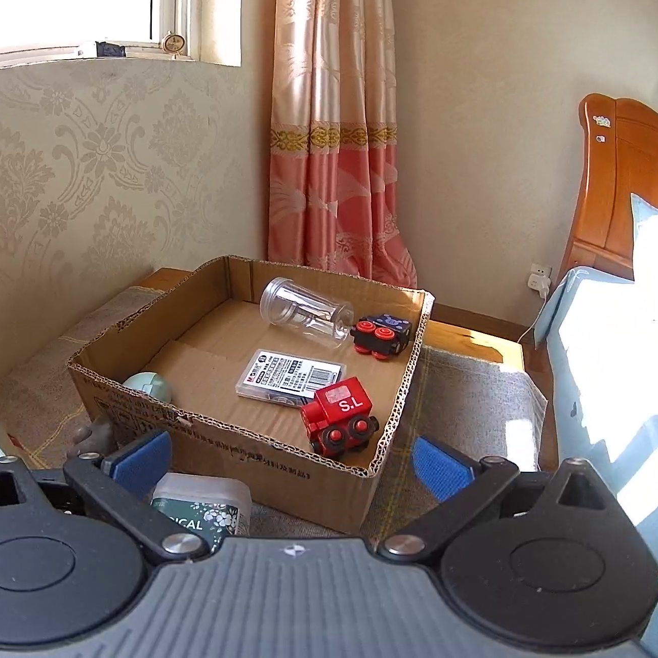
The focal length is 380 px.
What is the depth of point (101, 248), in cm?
48.8
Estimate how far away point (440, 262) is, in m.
1.367
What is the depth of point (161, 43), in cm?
49.5
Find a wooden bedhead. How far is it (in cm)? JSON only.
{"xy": [598, 243], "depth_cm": 90.2}
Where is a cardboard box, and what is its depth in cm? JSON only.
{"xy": [198, 334], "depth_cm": 41.5}
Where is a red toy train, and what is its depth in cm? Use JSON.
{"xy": [338, 423], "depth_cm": 27.0}
